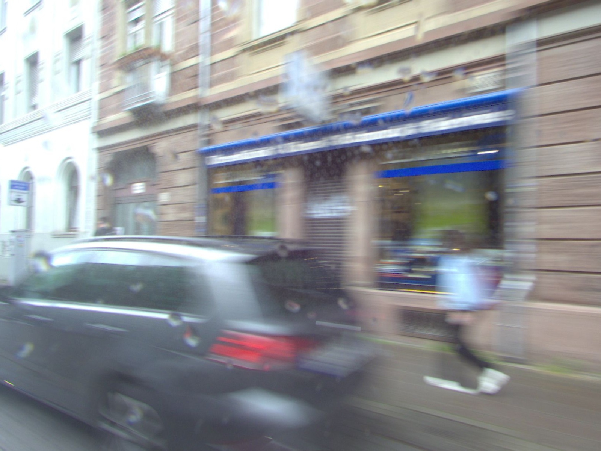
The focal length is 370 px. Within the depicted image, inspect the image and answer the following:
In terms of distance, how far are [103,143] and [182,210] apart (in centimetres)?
379

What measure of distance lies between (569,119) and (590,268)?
163 cm

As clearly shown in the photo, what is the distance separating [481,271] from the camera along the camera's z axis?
11.3 ft

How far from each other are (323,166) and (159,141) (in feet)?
14.0

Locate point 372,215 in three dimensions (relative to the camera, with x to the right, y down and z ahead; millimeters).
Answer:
(1100, -145, 5574)

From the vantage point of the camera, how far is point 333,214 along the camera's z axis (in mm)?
6187

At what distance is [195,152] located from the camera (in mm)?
7780

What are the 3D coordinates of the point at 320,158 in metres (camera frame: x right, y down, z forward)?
(0.35, -1.12, 6.41)

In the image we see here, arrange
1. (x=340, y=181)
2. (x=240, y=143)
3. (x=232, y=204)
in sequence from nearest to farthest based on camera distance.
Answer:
(x=340, y=181) < (x=240, y=143) < (x=232, y=204)

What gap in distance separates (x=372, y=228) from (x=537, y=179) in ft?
7.38

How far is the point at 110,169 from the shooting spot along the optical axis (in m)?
9.90

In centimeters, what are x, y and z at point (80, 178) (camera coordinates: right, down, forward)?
(-717, -148, 1251)

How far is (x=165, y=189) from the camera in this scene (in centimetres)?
832

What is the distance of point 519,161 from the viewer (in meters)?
4.43

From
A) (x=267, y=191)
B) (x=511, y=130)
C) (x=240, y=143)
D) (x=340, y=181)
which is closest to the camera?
(x=511, y=130)

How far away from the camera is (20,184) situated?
11.7m

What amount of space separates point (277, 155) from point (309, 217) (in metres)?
1.18

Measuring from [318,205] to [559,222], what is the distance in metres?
3.57

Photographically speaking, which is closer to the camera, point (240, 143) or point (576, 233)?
point (576, 233)

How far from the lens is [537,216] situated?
163 inches

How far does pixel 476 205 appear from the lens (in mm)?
5293

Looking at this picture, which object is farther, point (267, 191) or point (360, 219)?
point (267, 191)

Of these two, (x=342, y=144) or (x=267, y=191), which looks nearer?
(x=342, y=144)
